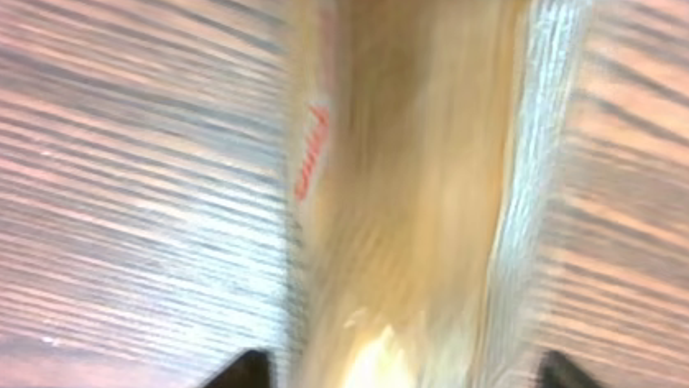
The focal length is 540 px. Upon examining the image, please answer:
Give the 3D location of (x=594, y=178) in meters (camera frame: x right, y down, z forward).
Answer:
(0.067, -0.004, 0.137)

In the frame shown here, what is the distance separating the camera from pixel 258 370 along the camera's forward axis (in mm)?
89

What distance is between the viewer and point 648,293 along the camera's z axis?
151mm

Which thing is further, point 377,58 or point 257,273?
point 257,273

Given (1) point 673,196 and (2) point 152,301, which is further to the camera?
(2) point 152,301

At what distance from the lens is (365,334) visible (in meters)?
0.16

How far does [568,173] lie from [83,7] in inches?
5.02

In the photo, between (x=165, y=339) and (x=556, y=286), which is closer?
(x=556, y=286)

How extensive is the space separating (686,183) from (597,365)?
0.217 ft

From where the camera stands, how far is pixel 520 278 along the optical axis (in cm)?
15.3

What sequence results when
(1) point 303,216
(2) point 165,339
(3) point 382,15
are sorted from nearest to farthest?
(3) point 382,15 < (1) point 303,216 < (2) point 165,339

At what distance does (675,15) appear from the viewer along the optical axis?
118mm

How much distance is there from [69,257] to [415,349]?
104 millimetres

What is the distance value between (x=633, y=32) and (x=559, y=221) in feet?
0.17

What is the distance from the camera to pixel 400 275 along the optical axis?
0.494 ft

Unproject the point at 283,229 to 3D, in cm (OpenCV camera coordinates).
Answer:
(-1.7, 1.0, 15.3)

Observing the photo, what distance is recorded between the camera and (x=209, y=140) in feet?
0.47

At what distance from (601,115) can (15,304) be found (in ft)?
0.58

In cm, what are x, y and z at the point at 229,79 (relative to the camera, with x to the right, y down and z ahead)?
(-2.8, -2.8, 13.6)

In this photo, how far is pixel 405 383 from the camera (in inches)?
6.51

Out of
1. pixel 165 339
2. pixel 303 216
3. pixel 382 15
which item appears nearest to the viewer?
pixel 382 15

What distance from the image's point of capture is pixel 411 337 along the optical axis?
6.26 inches

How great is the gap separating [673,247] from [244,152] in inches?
4.85
